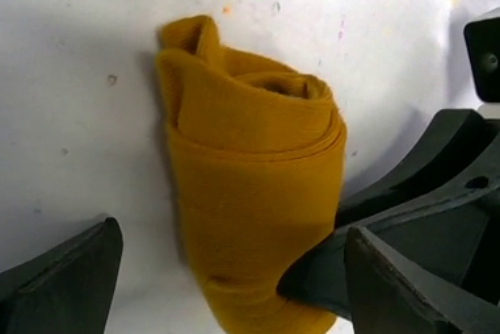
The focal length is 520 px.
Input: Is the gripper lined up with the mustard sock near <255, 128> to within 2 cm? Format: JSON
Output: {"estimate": false}
